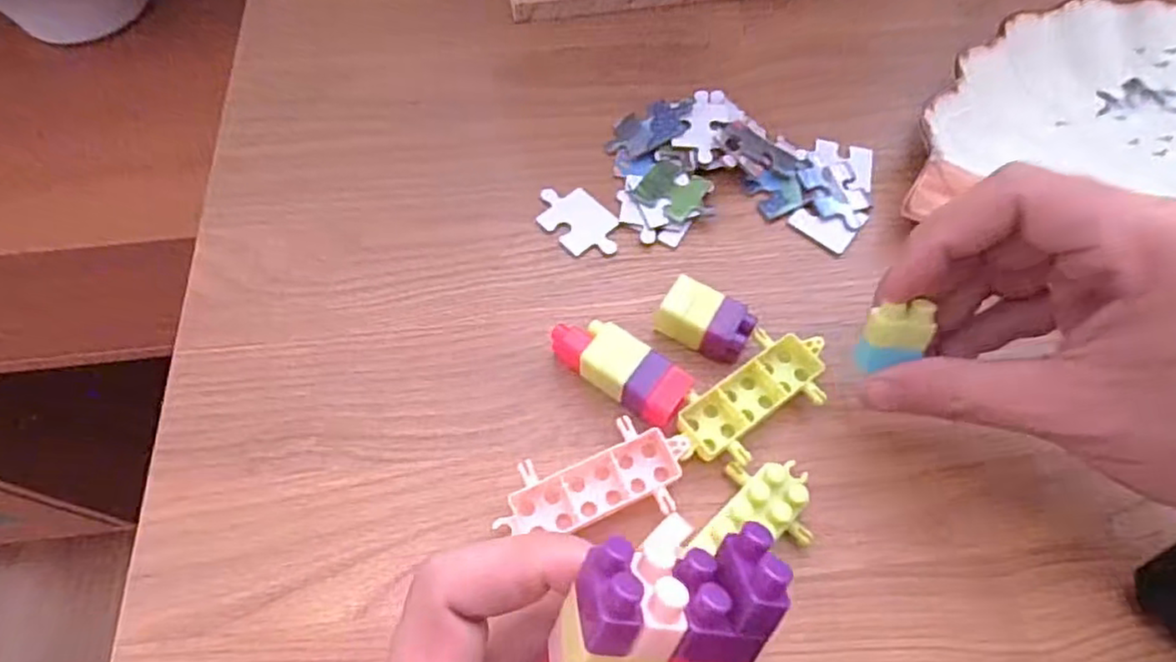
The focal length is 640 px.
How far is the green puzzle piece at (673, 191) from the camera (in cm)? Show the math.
Opposite edges: (644, 175), (704, 213)
True size ≈ 3.3 cm
Size in pixels = sqrt((704 - 644)^2 + (213 - 175)^2) = 71 px
Depth = focal length * true size / size in pixels = 640 * 3.3 / 71 = 29.7 cm
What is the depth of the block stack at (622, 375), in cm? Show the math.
Opposite edges: (553, 327), (677, 414)
True size ≈ 5.9 cm
Size in pixels = sqrt((677 - 553)^2 + (414 - 327)^2) = 151 px
Depth = focal length * true size / size in pixels = 640 * 5.9 / 151 = 25.0 cm
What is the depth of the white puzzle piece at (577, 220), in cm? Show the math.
Opposite edges: (541, 191), (615, 253)
True size ≈ 4.4 cm
Size in pixels = sqrt((615 - 541)^2 + (253 - 191)^2) = 97 px
Depth = focal length * true size / size in pixels = 640 * 4.4 / 97 = 29.0 cm
